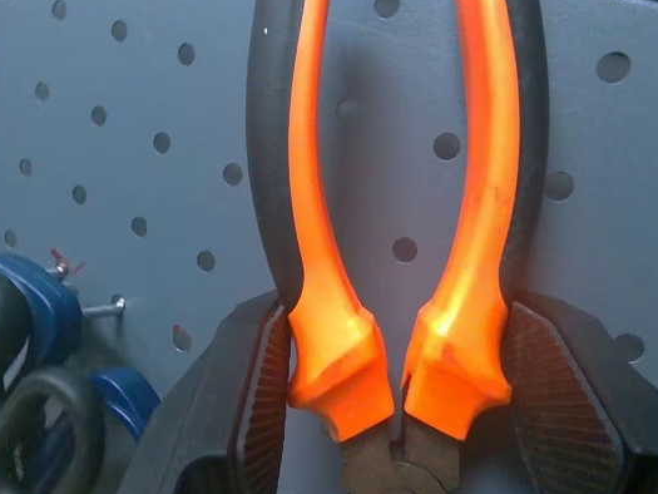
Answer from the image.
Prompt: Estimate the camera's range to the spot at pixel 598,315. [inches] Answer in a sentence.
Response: The z-distance from the camera to the spot at pixel 598,315 is 3.9 in.

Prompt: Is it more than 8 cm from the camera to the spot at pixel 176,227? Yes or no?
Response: yes

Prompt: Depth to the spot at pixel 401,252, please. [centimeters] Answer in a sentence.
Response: The spot at pixel 401,252 is at a depth of 11.1 cm.

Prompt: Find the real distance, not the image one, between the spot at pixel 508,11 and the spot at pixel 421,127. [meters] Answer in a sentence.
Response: Measured point to point, the spot at pixel 508,11 and the spot at pixel 421,127 are 0.032 m apart.

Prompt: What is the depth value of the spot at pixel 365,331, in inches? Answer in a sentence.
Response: The range from the camera to the spot at pixel 365,331 is 3.4 in.

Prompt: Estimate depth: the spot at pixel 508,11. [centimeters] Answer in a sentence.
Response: The distance from the camera to the spot at pixel 508,11 is 7.9 cm.

